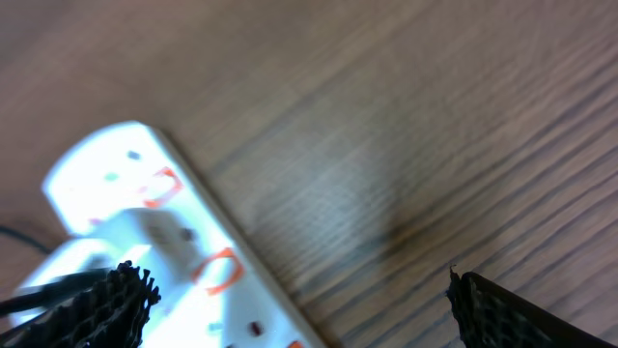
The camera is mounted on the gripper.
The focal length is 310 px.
Please determine how far apart the point at (355,181) and the point at (234,125) are. [inches] No need to be exact. Answer in JSON.

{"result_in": 3}

Determine the distance from the point at (563,250) to the point at (24,148). [inches] No need to be exact. Answer in JSON.

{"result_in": 13}

Give me the depth of the point at (70,120). [inches] No need to be exact. Answer in JSON.

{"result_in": 8}

Say how far the point at (416,131) is from the point at (70,120). [inches] No need to be exact. Answer in JSON.

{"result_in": 9}

The point at (585,81): more than 3 inches from the lens or not? Answer in JSON.

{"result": true}

depth from camera for the point at (416,131)
[inches] No need to be exact. Answer in JSON.

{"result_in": 6}

